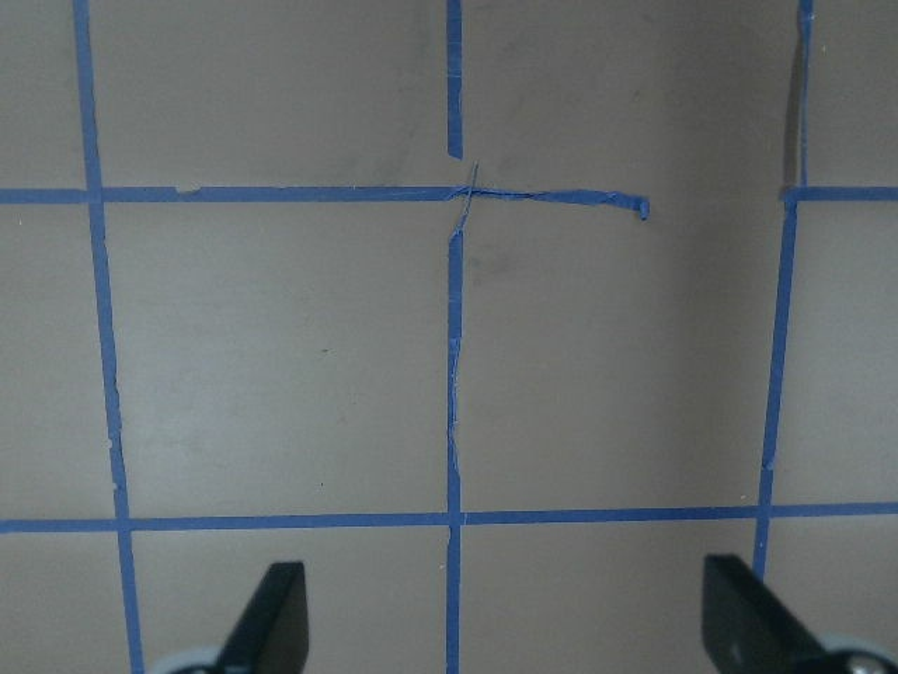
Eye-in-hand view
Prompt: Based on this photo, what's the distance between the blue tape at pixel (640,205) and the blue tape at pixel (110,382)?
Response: Approximately 397 mm

